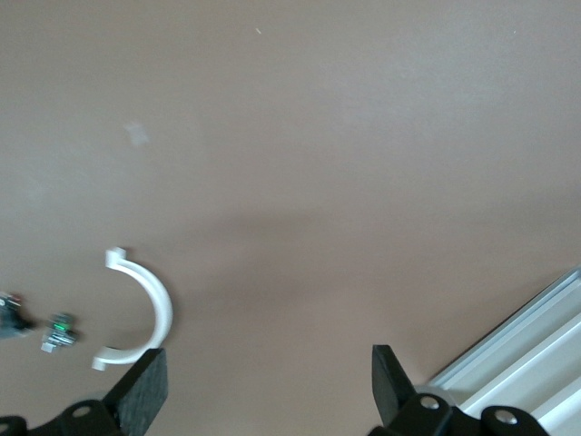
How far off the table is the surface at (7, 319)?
about 2.0 centimeters
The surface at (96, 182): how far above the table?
about 0.0 centimeters
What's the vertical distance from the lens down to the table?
about 48.6 centimeters
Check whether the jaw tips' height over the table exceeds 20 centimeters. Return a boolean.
true
